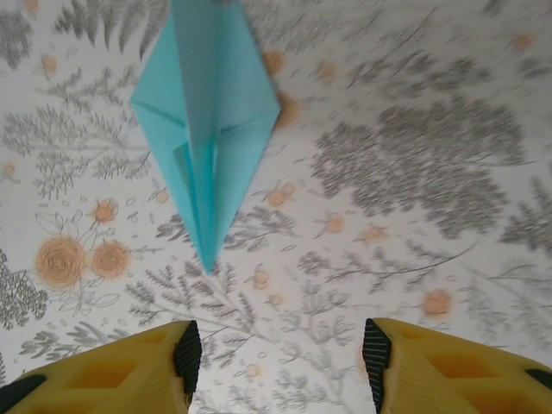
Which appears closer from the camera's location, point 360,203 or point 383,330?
point 383,330

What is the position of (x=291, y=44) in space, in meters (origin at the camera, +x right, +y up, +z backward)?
(0.010, 0.128, -0.263)

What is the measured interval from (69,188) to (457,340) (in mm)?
289

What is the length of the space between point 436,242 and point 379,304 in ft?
0.20

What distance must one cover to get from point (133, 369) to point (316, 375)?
20.8 cm

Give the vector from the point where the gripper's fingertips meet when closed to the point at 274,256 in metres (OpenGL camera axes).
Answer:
(-0.004, -0.002, -0.161)

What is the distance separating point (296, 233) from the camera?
254 mm

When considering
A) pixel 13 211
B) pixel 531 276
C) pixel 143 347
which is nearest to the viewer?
pixel 143 347

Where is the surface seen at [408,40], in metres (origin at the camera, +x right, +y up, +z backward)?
(0.100, 0.128, -0.257)

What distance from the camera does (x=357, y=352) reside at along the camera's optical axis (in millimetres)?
245

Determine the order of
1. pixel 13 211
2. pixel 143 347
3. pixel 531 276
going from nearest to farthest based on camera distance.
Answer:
1. pixel 143 347
2. pixel 531 276
3. pixel 13 211

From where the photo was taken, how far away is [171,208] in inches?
10.32

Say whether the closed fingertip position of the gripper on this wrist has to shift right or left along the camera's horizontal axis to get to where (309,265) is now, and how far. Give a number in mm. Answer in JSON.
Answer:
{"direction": "right", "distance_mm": 22}

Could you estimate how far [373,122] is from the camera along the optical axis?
255 millimetres

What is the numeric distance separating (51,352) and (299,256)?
21.0cm

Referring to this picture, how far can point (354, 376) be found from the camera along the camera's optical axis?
244mm

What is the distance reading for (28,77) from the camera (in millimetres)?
278

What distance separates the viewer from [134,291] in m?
0.26

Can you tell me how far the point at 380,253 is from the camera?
0.25 metres

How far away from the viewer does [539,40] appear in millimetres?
250

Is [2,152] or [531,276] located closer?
[531,276]

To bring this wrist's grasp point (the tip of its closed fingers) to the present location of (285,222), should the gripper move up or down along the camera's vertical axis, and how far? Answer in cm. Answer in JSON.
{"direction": "up", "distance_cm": 2.3}

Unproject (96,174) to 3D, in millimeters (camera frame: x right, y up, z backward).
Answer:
(-146, 26, -268)

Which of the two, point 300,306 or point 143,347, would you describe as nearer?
point 143,347

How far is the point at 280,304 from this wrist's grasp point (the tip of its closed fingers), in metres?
0.16

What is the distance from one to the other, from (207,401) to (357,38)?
0.984 feet

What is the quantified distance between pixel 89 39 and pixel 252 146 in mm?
167
